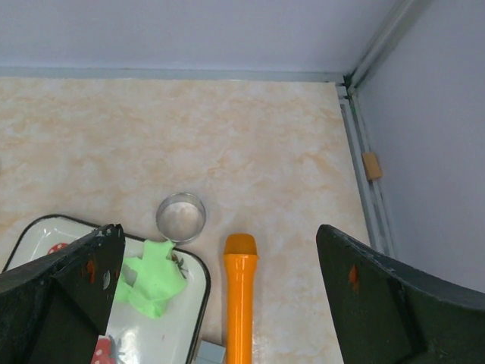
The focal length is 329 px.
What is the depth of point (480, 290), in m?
0.394
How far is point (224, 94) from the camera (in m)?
0.577
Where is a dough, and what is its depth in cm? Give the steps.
Pixel: (150, 280)
Endpoints: (129, 303), (172, 251)
Apparent size = sqrt((172 - 129)^2 + (303 - 251)^2) = 67 px
True size ≈ 8.5 cm
Distance = focal length * true size / apparent size = 329 * 8.5 / 67 = 41.7 cm
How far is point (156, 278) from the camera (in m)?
0.432
